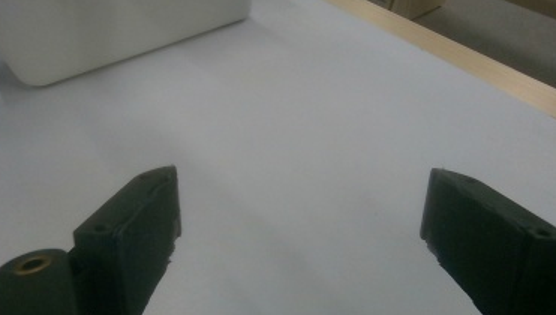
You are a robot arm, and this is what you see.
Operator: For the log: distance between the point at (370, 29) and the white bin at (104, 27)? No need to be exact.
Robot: approx. 31 cm
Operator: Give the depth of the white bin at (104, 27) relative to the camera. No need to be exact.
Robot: approx. 30 cm
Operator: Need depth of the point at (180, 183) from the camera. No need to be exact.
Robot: approx. 24 cm
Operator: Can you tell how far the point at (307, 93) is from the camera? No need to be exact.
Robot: approx. 32 cm
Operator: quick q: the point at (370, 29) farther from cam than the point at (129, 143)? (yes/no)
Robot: yes
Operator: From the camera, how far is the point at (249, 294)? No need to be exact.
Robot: approx. 19 cm
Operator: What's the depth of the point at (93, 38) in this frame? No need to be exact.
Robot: approx. 30 cm
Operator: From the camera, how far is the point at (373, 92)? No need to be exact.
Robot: approx. 33 cm
